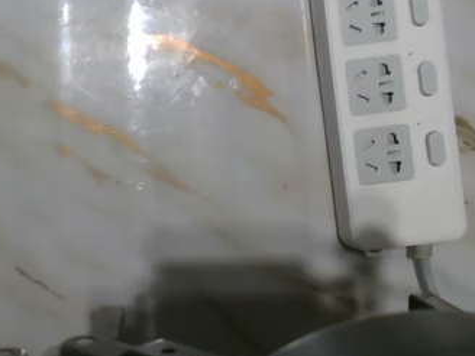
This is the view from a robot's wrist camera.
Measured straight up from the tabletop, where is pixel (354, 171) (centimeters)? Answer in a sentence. Its height is 3.2cm.
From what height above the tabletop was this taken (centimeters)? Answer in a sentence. It's 42.8cm up.
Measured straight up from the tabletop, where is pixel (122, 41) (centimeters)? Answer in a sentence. It's 0.0cm up.
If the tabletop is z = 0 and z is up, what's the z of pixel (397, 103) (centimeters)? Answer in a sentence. It's 3.3cm up.
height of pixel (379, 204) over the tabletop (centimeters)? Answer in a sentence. It's 3.2cm up.
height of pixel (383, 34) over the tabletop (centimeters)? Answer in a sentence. Its height is 3.3cm.
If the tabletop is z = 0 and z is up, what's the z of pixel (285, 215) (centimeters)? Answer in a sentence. It's 0.0cm up.
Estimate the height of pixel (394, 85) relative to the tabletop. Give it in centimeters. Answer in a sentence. Its height is 3.3cm.
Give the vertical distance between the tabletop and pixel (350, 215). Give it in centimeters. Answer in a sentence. Its height is 3.1cm.
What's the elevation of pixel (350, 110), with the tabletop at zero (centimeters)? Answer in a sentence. It's 3.3cm up.
